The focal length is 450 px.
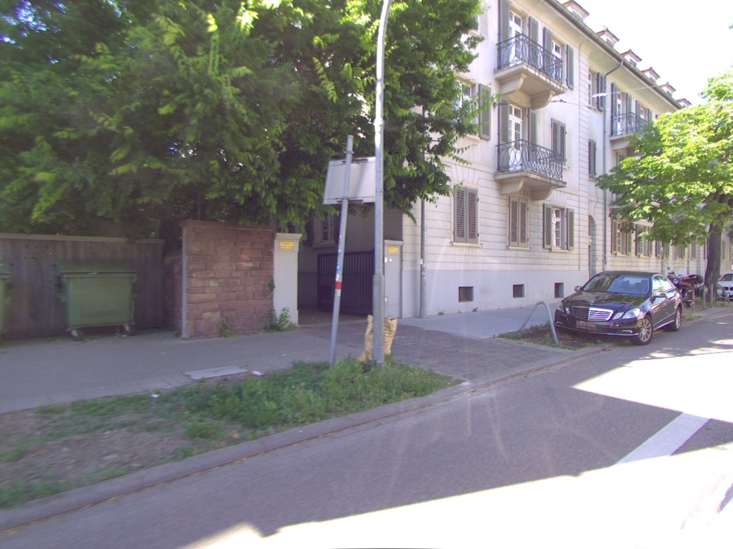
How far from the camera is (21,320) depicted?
8.96 m

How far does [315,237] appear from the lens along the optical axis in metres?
15.5

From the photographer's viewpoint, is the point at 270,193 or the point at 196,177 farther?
the point at 270,193

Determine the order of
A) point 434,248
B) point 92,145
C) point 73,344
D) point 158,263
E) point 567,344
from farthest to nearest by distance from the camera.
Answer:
point 434,248 > point 158,263 > point 567,344 > point 73,344 > point 92,145

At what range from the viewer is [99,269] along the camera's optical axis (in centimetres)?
888

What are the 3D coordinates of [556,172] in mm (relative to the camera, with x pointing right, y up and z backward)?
(7512, 3869, -17584)

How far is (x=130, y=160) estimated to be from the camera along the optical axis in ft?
23.2

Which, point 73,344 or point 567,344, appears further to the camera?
point 567,344

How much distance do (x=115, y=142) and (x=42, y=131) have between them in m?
0.88

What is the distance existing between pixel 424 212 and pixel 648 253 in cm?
1937

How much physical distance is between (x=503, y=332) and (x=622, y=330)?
2.37 m

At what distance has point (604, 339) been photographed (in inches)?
380

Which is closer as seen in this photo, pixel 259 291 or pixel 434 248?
pixel 259 291

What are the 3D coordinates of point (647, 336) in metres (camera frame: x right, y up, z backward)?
(5.87, -1.24, -9.23)

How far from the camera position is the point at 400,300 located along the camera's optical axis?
12.2 m

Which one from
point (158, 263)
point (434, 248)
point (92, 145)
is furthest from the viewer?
point (434, 248)

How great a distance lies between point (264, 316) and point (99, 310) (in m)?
3.03

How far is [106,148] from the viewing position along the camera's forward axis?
777 cm

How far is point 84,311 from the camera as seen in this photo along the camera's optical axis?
28.6 feet

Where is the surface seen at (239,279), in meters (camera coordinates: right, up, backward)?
(-2.54, -0.10, -9.24)

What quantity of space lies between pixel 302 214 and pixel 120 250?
13.4ft

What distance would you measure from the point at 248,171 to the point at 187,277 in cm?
233

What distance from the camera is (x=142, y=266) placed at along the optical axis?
10270 millimetres
